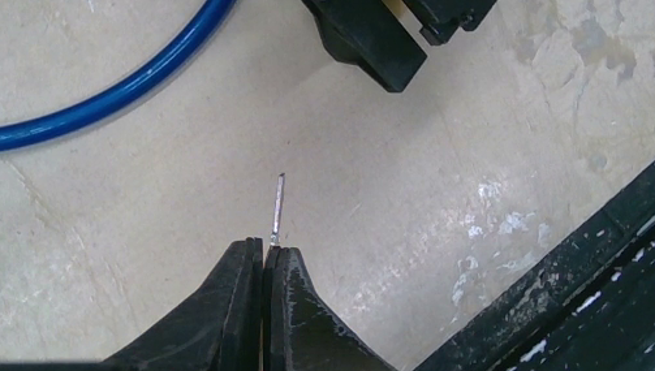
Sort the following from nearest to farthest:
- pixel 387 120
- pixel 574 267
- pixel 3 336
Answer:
pixel 3 336 → pixel 387 120 → pixel 574 267

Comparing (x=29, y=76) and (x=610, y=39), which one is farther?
(x=610, y=39)

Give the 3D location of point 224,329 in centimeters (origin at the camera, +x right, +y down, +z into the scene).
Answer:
(-1.6, 2.2, 8.6)

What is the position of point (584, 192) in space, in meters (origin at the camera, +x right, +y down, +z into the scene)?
(0.154, 0.004, 0.345)

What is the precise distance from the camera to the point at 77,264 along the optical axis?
27.1 cm

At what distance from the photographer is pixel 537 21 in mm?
339

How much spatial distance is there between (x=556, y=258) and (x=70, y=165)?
10.85 inches

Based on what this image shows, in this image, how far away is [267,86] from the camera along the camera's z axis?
0.30 meters

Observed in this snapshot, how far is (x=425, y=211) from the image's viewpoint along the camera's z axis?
0.32 m

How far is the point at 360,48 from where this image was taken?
21.9cm

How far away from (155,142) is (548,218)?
229 millimetres

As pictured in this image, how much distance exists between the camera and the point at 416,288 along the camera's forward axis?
1.037ft

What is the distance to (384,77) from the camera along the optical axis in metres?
0.23

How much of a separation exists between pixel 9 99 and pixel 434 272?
24.0 centimetres

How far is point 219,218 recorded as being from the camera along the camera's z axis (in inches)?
11.40

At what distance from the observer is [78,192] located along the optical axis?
0.893ft

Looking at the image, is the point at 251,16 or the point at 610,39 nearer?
the point at 251,16

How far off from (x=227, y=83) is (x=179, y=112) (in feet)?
0.10

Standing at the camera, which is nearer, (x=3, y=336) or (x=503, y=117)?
(x=3, y=336)

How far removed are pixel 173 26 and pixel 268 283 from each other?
0.671 feet

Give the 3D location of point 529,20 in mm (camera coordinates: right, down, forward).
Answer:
(121, -99, 338)

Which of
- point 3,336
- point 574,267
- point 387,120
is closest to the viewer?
point 3,336

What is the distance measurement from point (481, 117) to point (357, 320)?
136 mm
